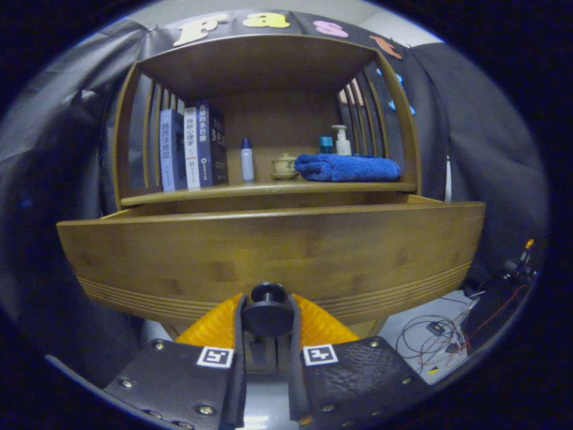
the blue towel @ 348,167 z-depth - 31.9 cm.
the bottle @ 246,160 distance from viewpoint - 52.3 cm.
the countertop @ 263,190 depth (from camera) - 28.4 cm.
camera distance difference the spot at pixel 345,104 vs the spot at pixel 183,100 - 7.9 cm.
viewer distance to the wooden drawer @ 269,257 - 14.0 cm.
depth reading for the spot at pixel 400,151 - 69.3 cm.
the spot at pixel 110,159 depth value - 47.2 cm.
